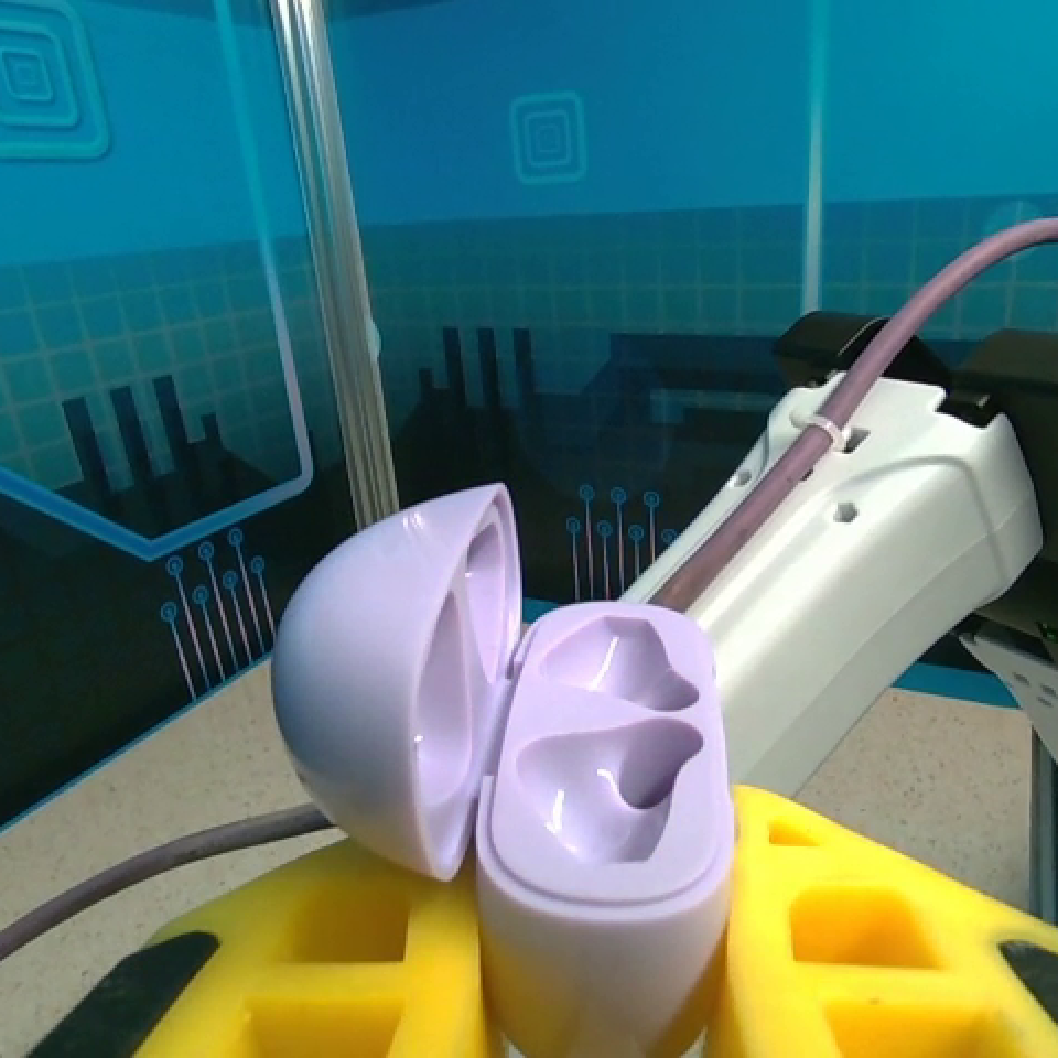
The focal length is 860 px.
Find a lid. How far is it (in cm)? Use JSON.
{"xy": [400, 629], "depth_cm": 6.2}
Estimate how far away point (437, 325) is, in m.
0.91
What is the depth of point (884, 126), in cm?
66.1
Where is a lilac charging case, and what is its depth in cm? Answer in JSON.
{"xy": [560, 743], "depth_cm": 7.0}
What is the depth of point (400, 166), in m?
0.86
